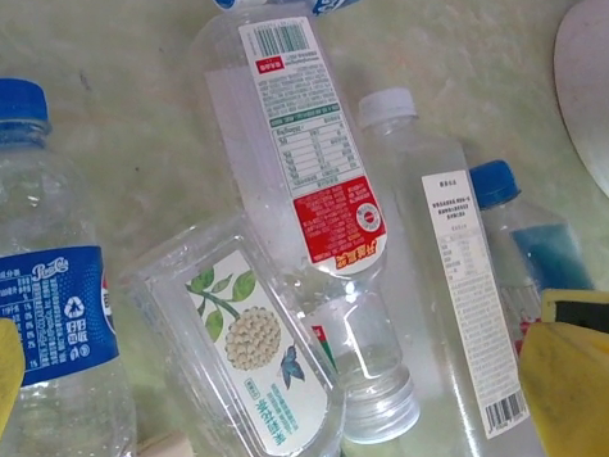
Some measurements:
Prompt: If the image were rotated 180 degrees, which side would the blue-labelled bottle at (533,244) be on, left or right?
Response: Left.

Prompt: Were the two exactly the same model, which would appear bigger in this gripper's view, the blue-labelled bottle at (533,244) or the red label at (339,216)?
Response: The red label.

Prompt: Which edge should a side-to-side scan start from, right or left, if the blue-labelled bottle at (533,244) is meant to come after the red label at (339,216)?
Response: Left.

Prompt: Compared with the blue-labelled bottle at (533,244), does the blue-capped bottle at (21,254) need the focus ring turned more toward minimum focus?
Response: Yes.

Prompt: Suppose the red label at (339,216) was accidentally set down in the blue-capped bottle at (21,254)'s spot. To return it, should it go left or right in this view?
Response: Right.

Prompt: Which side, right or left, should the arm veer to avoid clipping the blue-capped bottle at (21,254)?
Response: Right.

